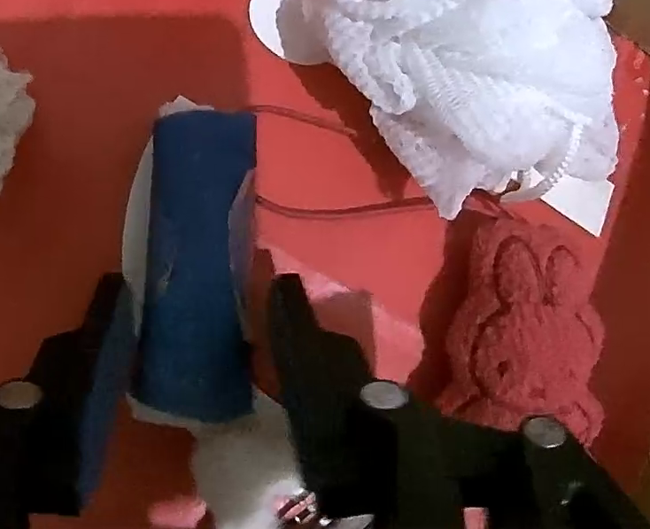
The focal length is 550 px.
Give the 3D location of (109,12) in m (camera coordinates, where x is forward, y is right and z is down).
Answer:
(0.137, -0.061, -0.072)

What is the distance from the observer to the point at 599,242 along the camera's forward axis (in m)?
0.165

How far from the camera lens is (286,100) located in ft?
0.477

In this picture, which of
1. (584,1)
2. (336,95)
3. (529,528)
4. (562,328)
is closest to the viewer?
(529,528)

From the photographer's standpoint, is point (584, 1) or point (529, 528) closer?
point (529, 528)

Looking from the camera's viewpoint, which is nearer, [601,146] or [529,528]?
[529,528]

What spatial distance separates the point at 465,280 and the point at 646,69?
11.9 cm

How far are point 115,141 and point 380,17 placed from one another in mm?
75

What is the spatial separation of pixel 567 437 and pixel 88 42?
0.149 metres

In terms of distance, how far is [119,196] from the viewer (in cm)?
13.2

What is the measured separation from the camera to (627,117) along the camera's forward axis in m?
0.174

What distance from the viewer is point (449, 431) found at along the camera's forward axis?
8.2 cm

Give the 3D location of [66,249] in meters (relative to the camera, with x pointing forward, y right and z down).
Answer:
(0.128, -0.065, -0.002)

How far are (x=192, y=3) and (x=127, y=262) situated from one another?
78mm

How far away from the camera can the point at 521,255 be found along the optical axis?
0.132m

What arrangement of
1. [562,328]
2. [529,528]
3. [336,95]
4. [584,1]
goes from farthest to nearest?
[336,95], [562,328], [584,1], [529,528]

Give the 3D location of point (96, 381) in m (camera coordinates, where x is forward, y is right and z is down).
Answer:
(0.081, -0.035, 0.020)

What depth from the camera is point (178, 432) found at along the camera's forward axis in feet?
0.427

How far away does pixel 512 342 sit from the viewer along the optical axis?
0.406 feet

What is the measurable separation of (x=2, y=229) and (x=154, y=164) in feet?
0.149

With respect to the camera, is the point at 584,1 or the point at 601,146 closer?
the point at 584,1

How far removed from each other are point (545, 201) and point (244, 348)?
0.335 ft

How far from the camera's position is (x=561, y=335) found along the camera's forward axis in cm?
12.3
